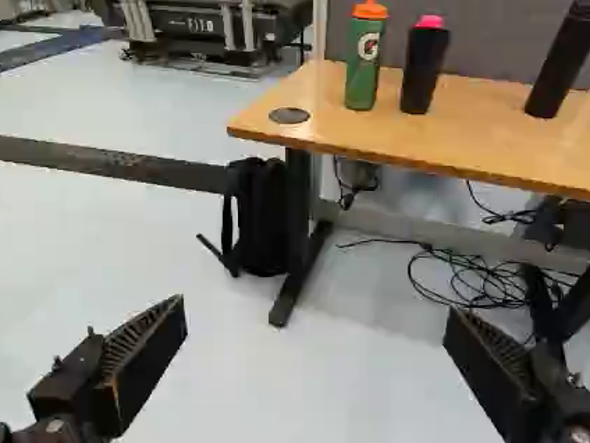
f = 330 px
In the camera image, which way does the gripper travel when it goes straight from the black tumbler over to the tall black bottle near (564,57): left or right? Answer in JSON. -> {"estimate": "right"}
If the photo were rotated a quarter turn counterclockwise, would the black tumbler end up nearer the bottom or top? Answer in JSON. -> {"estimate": "top"}
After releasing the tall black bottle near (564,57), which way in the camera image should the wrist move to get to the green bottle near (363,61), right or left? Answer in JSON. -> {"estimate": "left"}
